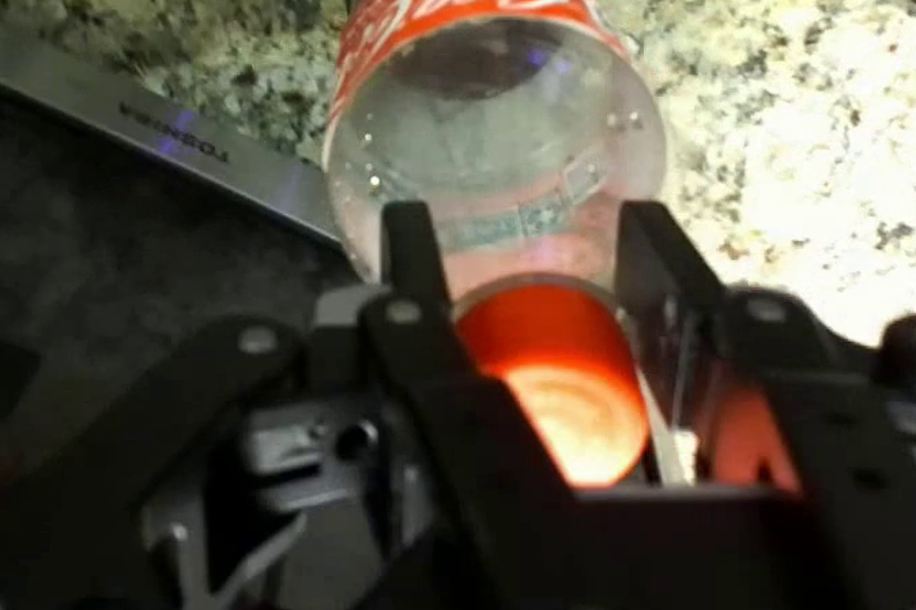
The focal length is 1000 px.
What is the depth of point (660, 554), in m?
0.088
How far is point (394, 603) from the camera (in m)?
0.084
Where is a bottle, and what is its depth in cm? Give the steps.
Position in the image: (493, 116)
Edges: (324, 165), (657, 189)
Size in the image = √((657 − 324)² + (189 − 165)²) = 334 px
Physical size ≈ 6.7 cm
Distance from the camera = focal length × physical size / size in the image = 1000 × 6.7 / 334 = 20.1 cm
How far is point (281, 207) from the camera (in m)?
0.389
